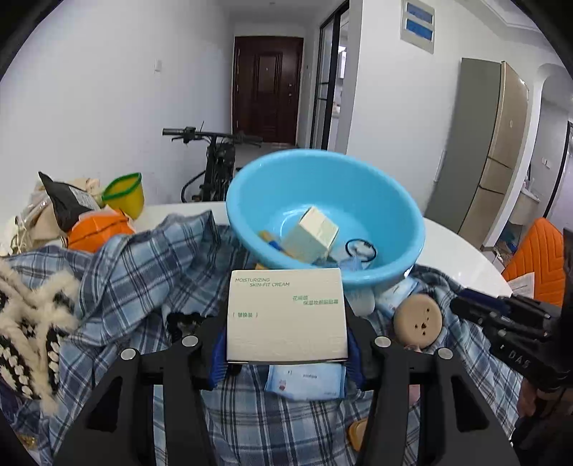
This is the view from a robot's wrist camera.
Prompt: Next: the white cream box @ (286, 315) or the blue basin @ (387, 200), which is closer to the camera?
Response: white cream box

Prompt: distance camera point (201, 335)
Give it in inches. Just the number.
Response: 3.1

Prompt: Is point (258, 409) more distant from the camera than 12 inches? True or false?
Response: False.

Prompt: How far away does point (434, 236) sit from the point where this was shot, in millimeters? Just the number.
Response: 502

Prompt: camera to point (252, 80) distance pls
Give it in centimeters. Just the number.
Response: 316.3

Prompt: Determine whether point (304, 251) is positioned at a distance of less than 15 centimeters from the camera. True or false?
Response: False.

